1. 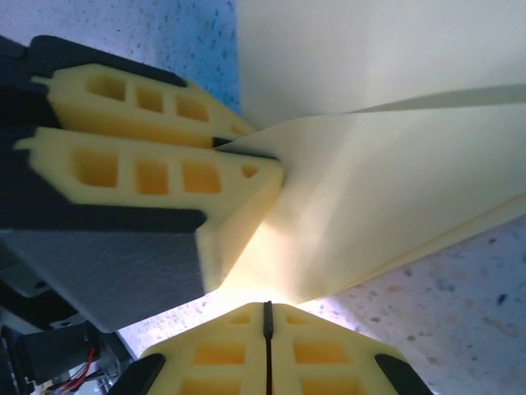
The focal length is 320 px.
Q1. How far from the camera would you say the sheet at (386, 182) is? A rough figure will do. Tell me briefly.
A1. Its depth is about 8 cm.

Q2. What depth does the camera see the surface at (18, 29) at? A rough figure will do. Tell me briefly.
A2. Approximately 35 cm.

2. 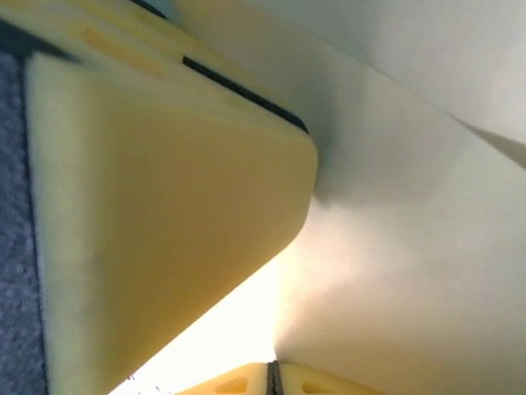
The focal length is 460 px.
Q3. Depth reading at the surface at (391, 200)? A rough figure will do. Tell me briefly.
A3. 7 cm from the camera.

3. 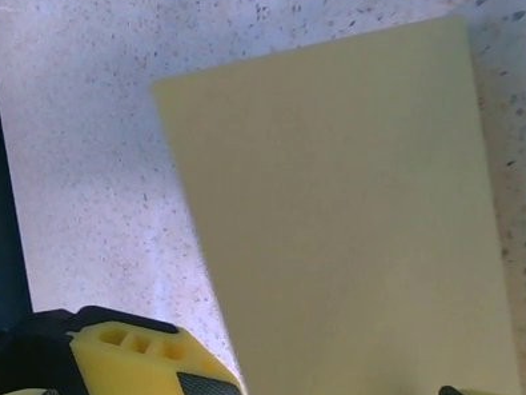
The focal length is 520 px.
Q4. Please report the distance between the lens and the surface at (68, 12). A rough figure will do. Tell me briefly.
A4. 40 cm from the camera.

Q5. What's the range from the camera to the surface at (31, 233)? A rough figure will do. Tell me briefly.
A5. About 61 cm from the camera.

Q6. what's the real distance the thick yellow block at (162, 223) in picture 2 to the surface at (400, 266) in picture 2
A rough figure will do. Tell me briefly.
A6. Approximately 4 cm.

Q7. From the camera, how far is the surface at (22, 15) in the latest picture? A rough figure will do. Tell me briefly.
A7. Maybe 50 cm.

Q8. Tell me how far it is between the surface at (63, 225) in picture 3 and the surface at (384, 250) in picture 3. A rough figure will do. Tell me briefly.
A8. Straight line: 45 cm.

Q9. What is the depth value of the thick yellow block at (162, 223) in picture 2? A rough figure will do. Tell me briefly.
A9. About 4 cm.

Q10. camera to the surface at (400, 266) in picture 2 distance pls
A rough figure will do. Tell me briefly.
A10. Estimated at 7 cm.

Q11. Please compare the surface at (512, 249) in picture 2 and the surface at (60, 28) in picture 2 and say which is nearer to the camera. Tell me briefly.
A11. It's the surface at (60, 28) in picture 2.

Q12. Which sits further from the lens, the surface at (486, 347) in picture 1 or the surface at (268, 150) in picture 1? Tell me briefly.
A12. The surface at (268, 150) in picture 1 is farther.

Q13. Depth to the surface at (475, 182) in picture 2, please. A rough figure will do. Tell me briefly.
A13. That's 6 cm.

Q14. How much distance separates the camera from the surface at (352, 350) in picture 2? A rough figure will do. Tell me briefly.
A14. Around 8 cm.

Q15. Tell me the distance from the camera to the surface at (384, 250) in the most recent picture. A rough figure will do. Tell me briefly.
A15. I'd say 11 cm.

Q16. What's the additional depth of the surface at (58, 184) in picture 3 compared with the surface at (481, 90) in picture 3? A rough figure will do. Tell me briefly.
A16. 34 cm farther.

